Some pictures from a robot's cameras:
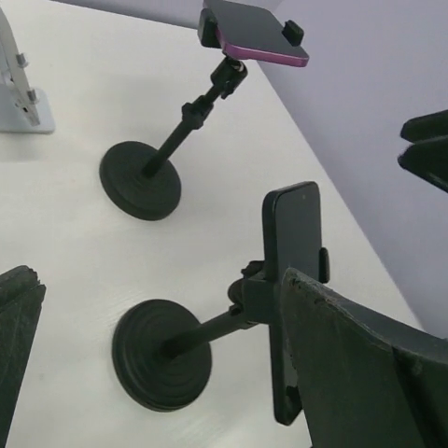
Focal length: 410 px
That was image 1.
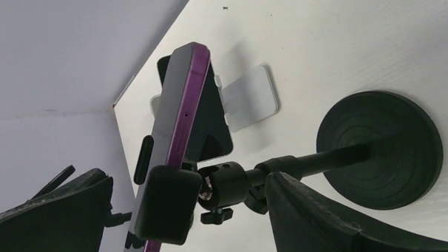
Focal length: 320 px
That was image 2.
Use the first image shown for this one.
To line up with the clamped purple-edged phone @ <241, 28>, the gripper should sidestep right.
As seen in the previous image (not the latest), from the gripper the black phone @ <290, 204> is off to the right.
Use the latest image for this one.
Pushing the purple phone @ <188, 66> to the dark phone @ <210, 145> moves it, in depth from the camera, farther
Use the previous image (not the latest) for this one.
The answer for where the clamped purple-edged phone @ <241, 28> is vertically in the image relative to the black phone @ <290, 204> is up.
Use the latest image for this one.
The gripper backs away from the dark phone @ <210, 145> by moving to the left.
